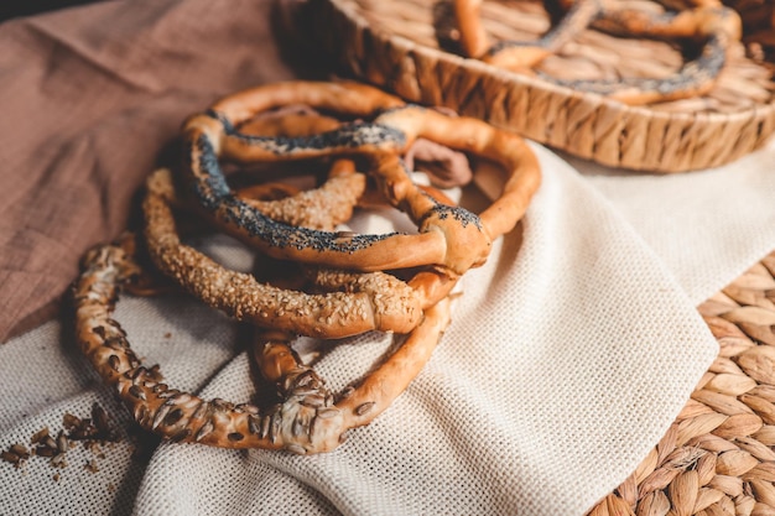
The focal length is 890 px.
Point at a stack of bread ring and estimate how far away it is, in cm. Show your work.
Pixel: (303, 249)
Edge pixels: (110, 382), (493, 126)
Span in the image = sqrt((493 - 110)**2 + (382 - 126)**2) = 461 px
Real span ~ 18.8 cm
Depth = focal length * real span / span in the image = 890 * 18.8 / 461 = 36.3 cm
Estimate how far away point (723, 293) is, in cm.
41.1
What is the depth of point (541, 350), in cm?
37.5
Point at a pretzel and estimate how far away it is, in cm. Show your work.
Pixel: (222, 416)
Edge pixels: (81, 345), (389, 405)
Span in the image = sqrt((389 - 81)**2 + (405 - 345)**2) = 314 px
Real span ~ 12.0 cm
Depth = focal length * real span / span in the image = 890 * 12.0 / 314 = 34.0 cm
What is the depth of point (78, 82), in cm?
47.6
